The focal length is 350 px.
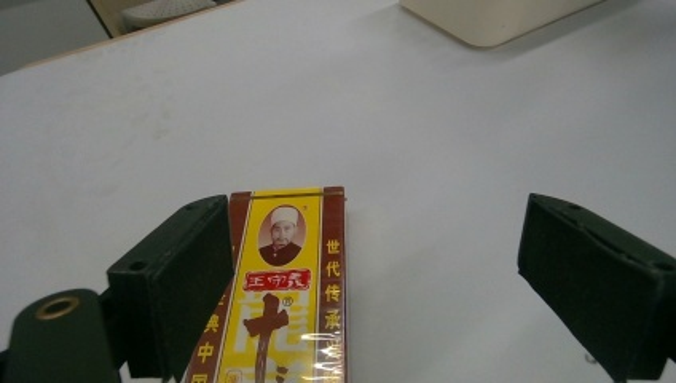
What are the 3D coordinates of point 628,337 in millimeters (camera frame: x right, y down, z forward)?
(55, 28, 65)

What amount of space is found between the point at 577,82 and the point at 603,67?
30 mm

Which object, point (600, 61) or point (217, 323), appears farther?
point (600, 61)

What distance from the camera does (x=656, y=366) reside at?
64mm

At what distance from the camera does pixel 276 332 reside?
0.434 ft

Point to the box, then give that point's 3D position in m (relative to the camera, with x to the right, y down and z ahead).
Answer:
[279,288], at (-0.024, 0.040, 0.144)

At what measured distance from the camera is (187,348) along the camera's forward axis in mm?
71

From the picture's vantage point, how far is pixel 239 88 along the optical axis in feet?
0.923

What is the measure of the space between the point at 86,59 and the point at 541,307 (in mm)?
420

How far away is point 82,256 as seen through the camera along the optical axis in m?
0.191

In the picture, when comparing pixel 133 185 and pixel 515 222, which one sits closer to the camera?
pixel 515 222

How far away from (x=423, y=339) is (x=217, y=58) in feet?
0.948

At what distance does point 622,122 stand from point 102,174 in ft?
1.126

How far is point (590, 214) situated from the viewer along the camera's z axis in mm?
80

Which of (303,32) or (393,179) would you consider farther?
(303,32)

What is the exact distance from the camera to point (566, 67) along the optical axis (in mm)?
264

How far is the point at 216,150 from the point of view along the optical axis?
236mm

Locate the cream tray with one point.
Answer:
[493,13]

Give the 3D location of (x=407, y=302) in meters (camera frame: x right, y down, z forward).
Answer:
(0.032, 0.051, 0.159)
